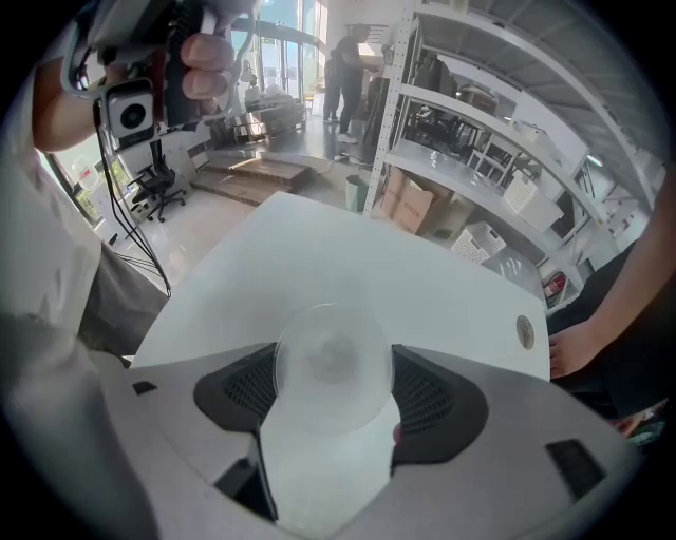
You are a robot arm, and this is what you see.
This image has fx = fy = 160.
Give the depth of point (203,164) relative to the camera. I'd estimate 1.93 m.
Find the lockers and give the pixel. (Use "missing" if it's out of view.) missing
